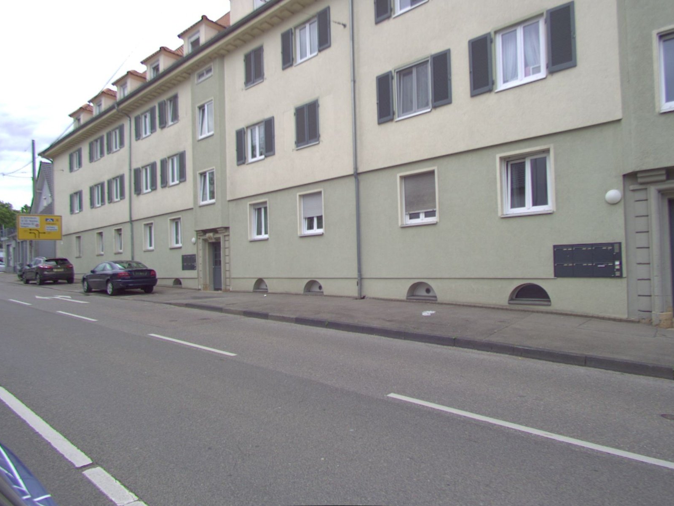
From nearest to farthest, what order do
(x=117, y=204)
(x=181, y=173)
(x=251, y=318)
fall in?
1. (x=251, y=318)
2. (x=181, y=173)
3. (x=117, y=204)

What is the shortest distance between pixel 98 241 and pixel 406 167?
913 inches

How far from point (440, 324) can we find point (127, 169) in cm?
2142

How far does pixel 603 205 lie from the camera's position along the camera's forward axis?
8.66 m

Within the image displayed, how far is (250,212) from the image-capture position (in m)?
16.6

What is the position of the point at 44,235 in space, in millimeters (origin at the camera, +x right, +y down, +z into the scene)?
(-20037, -1155, 29031)

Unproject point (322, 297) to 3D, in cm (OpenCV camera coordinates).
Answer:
(-51, 143, 1402)

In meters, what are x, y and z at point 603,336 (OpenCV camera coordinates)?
(4.58, 1.39, 7.19)

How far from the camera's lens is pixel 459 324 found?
8711 mm

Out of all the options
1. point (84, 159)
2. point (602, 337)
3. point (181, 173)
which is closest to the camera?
point (602, 337)

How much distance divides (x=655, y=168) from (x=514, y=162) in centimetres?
288

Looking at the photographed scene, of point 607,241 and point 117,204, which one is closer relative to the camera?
point 607,241

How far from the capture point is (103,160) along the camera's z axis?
26029mm

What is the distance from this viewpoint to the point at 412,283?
11667mm

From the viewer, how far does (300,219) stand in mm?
14704

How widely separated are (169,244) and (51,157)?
1792cm

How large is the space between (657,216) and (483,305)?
13.0 ft

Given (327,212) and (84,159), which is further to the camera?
(84,159)

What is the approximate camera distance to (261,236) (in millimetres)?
16882

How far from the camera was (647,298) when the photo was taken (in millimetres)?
8173

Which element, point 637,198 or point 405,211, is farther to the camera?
point 405,211

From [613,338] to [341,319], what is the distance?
528cm

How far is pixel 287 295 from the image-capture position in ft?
49.5
